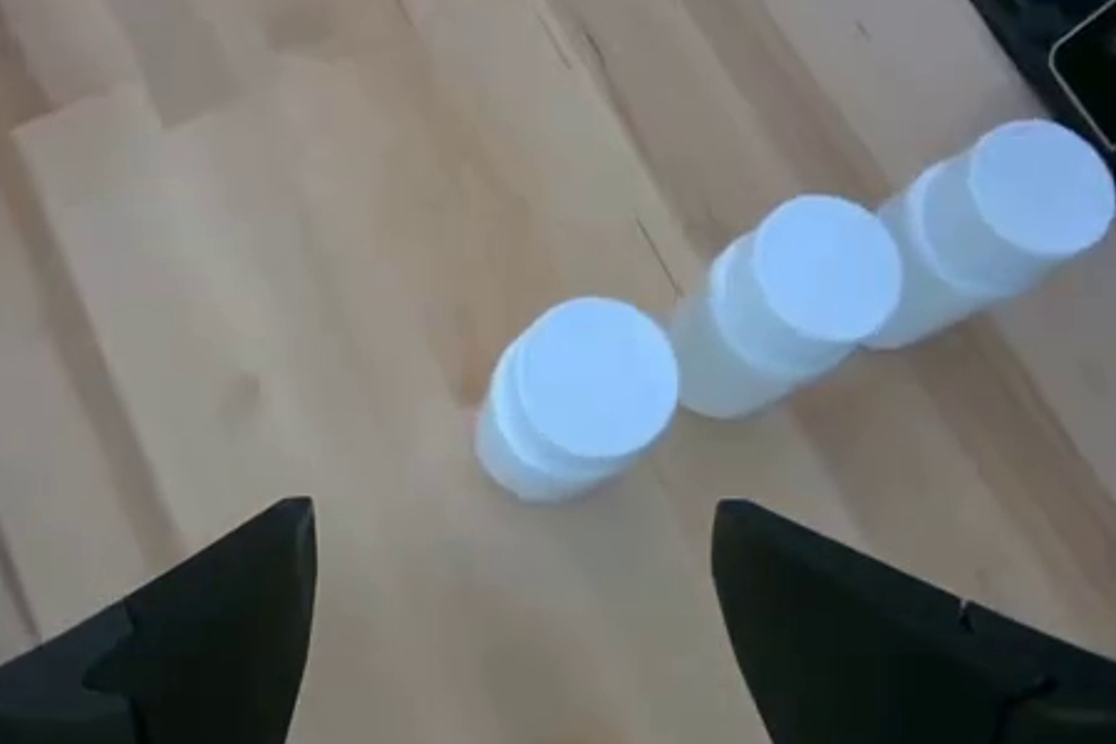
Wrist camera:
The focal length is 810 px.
Input: How wide is the round cap @ x=596, y=363 from the gripper's point of view? No need to be exact.
Output: Something like 4 centimetres.
Input: Range to the round cap @ x=596, y=363? No need to be exact.
Output: It's about 18 centimetres away.
